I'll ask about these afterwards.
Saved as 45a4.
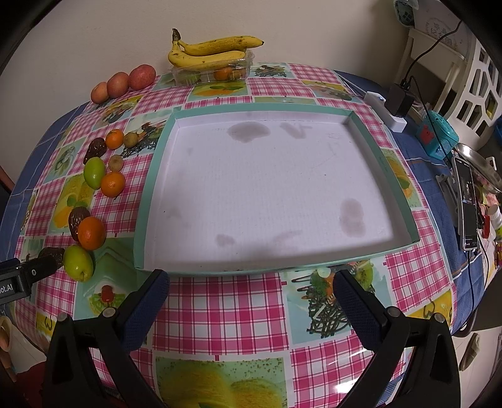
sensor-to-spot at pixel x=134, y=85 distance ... 350 mm.
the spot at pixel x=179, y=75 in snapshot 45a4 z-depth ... 318 mm.
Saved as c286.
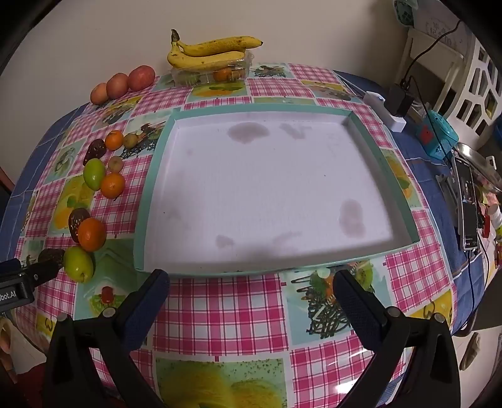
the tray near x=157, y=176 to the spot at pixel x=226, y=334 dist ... 187 mm.
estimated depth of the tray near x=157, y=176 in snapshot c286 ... 209 mm.
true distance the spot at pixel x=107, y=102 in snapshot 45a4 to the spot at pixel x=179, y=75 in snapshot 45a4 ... 268 mm.
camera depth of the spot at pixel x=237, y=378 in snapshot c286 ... 119 mm.
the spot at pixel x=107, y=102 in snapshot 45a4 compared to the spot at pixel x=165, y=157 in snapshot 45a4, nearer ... The spot at pixel x=165, y=157 in snapshot 45a4.
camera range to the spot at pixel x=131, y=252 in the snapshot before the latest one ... 180 mm.
